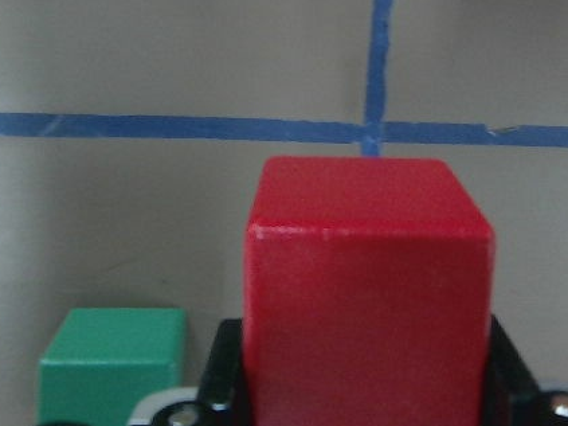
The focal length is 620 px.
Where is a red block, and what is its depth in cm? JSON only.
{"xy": [369, 251], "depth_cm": 12.3}
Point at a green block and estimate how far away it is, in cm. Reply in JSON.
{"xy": [109, 358], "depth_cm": 23.1}
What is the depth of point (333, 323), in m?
0.13
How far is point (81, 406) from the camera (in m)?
0.23
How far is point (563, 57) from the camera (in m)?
0.28
